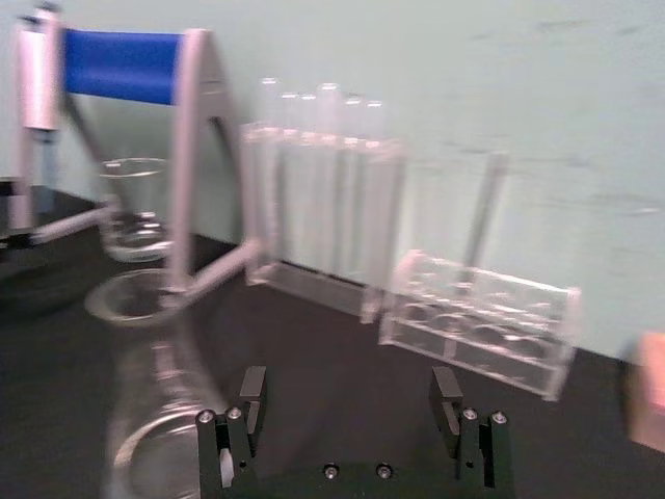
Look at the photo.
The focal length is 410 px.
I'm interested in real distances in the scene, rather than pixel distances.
The spot at pixel (x=80, y=77) and the spot at pixel (x=463, y=190): distance?
Answer: approx. 44.0 centimetres
Am I right that the spot at pixel (x=582, y=17) is closer to the camera than the spot at pixel (x=349, y=207), or not?
Answer: yes
nearer the camera? the spot at pixel (x=494, y=51) or the spot at pixel (x=463, y=190)
Answer: the spot at pixel (x=494, y=51)
How much distance separates the camera from the spot at pixel (x=590, y=213)?
Answer: approx. 36.0 centimetres
Where along the depth axis is the spot at pixel (x=80, y=77), counting from the camera?
Answer: approx. 45.8 centimetres
